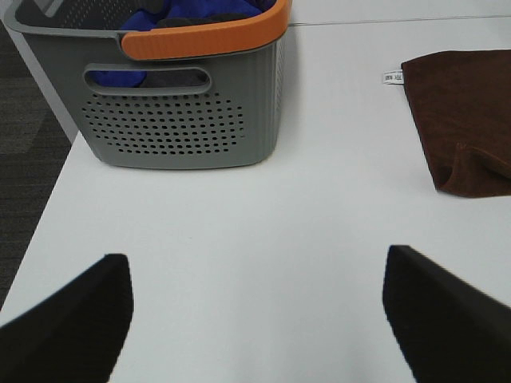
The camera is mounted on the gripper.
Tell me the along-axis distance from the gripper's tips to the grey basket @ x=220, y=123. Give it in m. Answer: Something like 0.308 meters.
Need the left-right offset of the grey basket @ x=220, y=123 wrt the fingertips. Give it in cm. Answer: It's 3.1 centimeters to the left.
